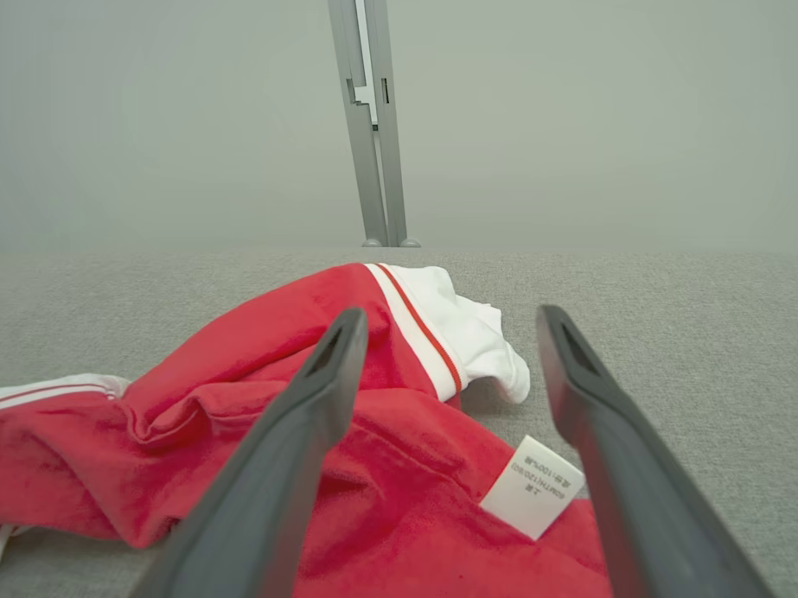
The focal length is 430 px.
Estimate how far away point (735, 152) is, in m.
0.64
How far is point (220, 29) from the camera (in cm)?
63.2
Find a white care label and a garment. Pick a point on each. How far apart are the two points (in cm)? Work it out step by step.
White care label: pixel (537, 484), depth ≈ 15.7 cm
Garment: pixel (79, 454), depth ≈ 15.8 cm
Gap across the image ≈ 17.4 cm
Depth gap = 15.8 - 15.7 = 0.1 cm
Straight-line distance = sqrt(gap across the image^2 + depth gap^2) = sqrt(17.4^2 + 0.1^2) = 17.4 cm
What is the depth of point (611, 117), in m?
0.64
